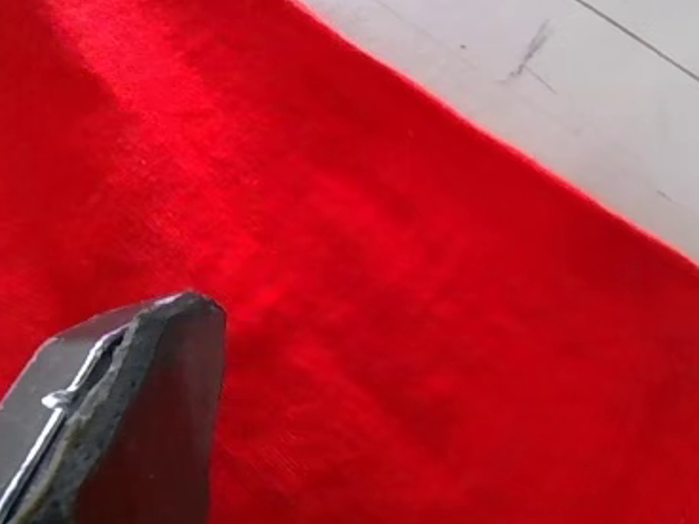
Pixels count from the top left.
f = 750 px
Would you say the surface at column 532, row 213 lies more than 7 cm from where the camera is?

Yes

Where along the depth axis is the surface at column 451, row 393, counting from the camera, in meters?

0.11 m

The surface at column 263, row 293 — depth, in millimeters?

120 mm

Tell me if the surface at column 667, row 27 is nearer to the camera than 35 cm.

Yes

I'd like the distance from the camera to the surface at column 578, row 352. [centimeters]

12 cm

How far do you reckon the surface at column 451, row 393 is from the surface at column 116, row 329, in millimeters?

55 mm

